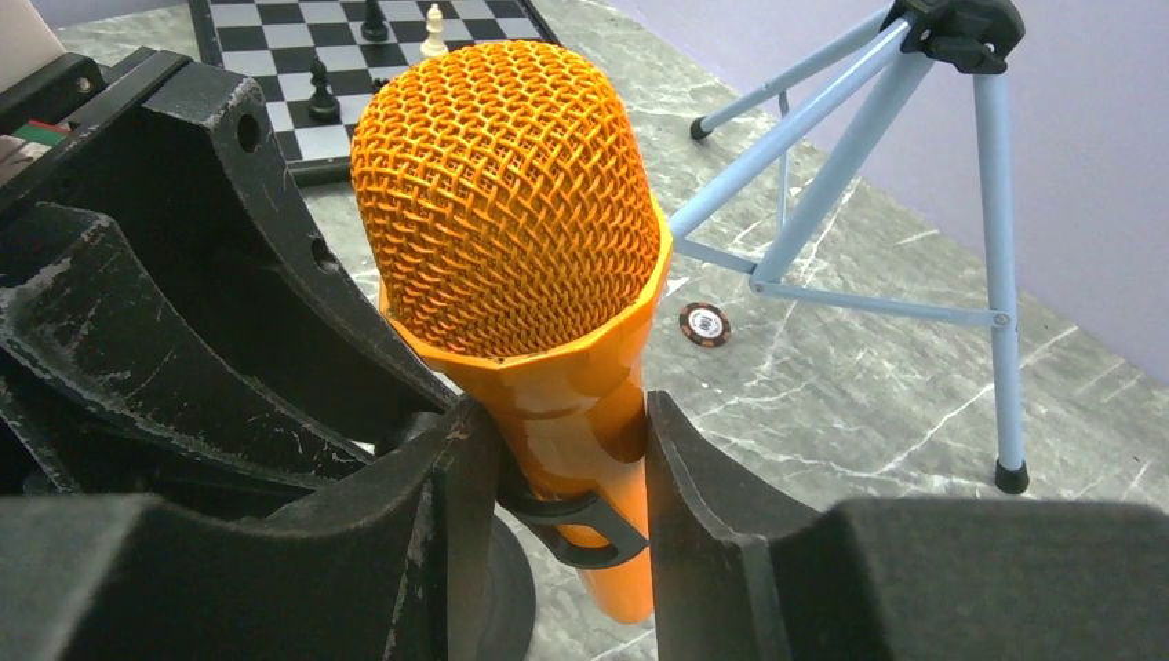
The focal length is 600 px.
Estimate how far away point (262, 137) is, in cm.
12.3
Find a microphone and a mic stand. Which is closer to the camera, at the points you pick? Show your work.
Microphone: at (517, 230), depth ≈ 8.2 cm
Mic stand: at (964, 33), depth ≈ 26.0 cm
Comparison: 8.2 < 26.0
Closer to the camera: microphone
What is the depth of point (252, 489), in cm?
12.5
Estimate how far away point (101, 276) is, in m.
0.086
